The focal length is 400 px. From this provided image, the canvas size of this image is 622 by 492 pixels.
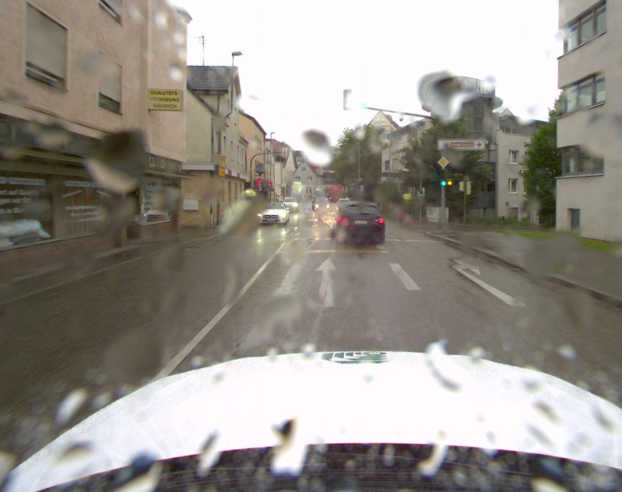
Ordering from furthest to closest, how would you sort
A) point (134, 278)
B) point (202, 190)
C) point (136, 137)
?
point (202, 190) → point (136, 137) → point (134, 278)

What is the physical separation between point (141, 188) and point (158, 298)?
9.07 metres

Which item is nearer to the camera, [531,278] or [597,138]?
[531,278]

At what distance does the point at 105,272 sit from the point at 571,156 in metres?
19.7

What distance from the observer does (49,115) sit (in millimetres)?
8934

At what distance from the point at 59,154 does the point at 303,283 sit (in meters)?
5.89

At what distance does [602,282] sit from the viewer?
21.8ft

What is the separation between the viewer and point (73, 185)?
35.1 ft

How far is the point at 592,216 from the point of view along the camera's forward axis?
16.1 meters

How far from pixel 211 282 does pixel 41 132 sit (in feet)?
16.9

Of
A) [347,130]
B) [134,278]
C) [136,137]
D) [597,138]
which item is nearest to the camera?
[134,278]

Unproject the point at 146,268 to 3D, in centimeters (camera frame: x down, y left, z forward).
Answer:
(46, 382, 998)

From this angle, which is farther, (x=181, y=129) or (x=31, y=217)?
(x=181, y=129)

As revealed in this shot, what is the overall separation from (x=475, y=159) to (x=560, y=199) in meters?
18.0

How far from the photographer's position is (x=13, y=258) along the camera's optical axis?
8864mm

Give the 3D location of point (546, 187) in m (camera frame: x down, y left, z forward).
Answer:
(-3.46, -14.26, 22.66)

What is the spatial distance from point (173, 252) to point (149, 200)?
141 inches

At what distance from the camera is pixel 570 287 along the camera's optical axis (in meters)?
6.89

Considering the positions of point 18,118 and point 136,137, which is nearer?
point 18,118

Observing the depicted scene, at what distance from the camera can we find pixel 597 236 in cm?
1594

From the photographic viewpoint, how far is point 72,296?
23.8 feet

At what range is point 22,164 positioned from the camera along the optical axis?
8.80m

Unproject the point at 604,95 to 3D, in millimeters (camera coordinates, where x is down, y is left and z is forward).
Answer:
(-6280, -12504, 15318)
